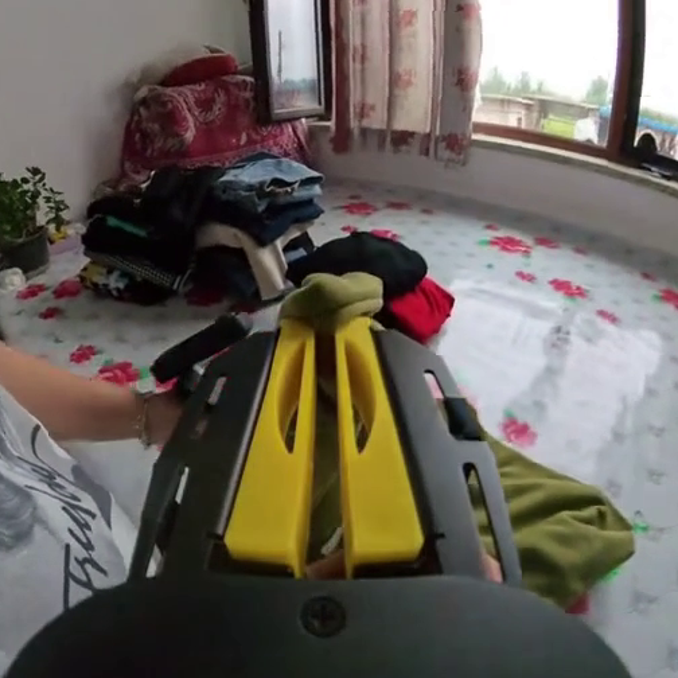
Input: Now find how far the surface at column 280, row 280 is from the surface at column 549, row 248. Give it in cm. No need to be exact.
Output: 133cm
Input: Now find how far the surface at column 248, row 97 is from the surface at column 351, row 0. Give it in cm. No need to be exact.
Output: 86cm
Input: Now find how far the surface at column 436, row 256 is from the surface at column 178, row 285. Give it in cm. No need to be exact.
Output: 99cm
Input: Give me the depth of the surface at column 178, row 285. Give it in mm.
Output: 1127mm
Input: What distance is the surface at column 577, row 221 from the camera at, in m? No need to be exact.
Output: 1.74m
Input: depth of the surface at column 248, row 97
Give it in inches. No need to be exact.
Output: 74in
